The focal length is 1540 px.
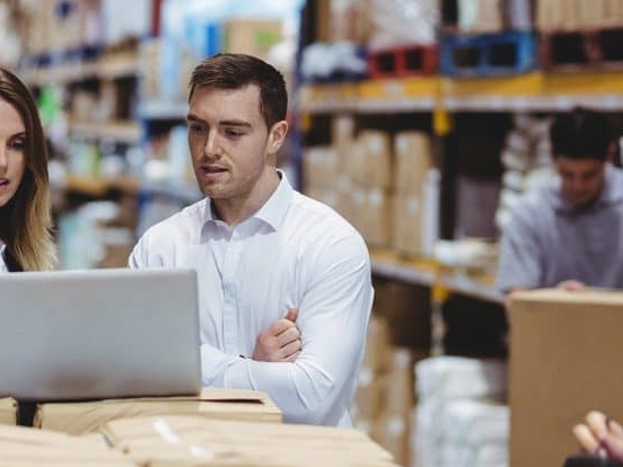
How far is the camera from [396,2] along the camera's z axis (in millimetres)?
7114

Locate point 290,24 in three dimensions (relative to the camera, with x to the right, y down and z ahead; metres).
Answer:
(-0.12, -1.25, 9.18)

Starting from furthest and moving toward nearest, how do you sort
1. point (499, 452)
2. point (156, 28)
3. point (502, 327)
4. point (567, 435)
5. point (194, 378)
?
point (156, 28) > point (502, 327) > point (499, 452) > point (567, 435) > point (194, 378)

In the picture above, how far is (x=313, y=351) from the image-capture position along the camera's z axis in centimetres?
338

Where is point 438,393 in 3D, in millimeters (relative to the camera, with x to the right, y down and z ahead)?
(544, 684, 6582)

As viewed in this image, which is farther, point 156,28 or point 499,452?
point 156,28

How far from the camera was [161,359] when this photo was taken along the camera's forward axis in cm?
253

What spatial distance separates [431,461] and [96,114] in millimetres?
7629

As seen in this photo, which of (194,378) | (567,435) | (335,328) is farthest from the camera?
(567,435)

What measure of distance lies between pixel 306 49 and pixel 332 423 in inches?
195

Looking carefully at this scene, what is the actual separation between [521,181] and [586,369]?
177cm

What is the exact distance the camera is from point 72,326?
250 cm

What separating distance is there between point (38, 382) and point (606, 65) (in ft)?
11.0

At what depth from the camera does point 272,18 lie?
919 centimetres

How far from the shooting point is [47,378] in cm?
253

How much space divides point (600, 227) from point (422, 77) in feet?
5.28

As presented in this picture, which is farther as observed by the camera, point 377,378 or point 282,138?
point 377,378

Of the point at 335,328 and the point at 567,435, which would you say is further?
the point at 567,435

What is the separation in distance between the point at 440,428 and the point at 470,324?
78cm

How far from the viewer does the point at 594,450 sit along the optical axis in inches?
94.0

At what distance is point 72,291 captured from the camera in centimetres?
247

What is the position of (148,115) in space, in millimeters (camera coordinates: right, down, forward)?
(-1155, -835, 10879)

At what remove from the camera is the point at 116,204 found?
43.3ft
